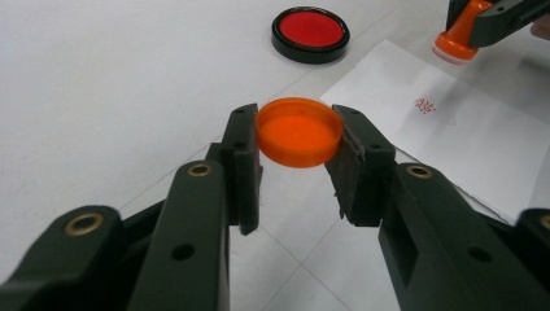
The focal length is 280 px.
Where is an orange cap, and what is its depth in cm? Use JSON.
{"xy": [298, 131], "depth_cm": 8.3}
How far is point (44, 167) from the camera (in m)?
0.167
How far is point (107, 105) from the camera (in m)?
0.198
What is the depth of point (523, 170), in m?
0.191
